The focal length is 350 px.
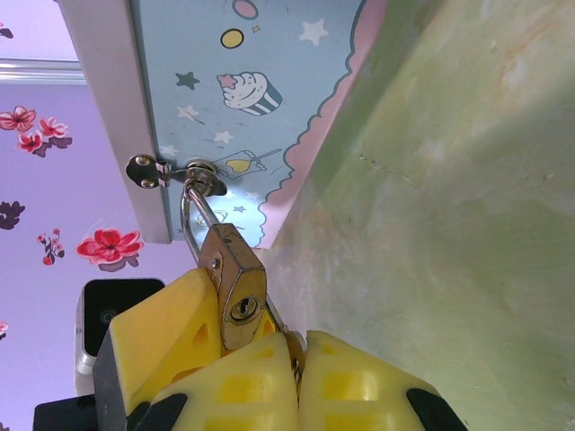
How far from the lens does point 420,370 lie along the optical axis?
0.126 meters

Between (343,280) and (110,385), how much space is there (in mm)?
116

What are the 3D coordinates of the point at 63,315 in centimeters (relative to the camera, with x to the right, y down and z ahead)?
(-41.5, 18.2, 63.4)

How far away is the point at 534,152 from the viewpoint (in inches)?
3.12

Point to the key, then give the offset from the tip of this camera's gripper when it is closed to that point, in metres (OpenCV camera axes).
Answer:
(293, 344), offset (-0.001, -0.006, -0.009)

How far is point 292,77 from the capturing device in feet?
0.346

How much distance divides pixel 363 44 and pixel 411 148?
4.1cm

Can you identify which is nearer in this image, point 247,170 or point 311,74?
point 311,74

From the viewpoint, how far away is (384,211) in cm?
14.1

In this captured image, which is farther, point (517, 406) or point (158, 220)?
point (158, 220)

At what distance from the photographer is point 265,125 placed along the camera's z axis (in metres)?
0.124

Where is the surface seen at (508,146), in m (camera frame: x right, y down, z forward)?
(0.054, -0.017, 0.085)

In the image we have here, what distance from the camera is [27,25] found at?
63.9 centimetres

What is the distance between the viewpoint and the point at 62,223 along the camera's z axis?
67.4 cm

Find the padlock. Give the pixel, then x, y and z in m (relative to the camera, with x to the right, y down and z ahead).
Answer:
[232, 269], at (-0.016, 0.015, 0.096)

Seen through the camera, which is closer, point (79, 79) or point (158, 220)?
point (158, 220)

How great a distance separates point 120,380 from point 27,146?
790 millimetres

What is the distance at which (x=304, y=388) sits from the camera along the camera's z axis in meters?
0.065

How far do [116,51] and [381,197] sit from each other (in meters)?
0.104
